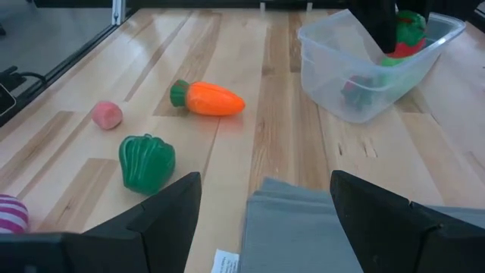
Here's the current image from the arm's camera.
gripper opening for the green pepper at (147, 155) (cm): 4.7
